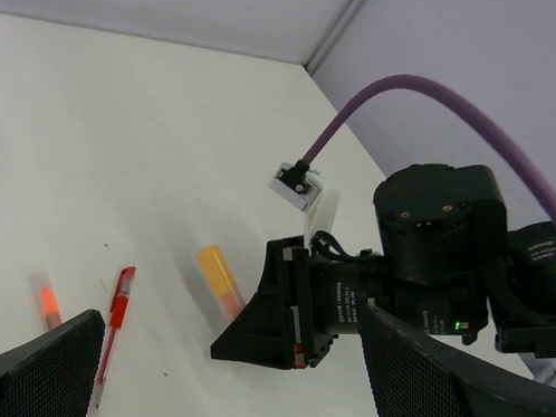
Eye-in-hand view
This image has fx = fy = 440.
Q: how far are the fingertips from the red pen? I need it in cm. 26.0
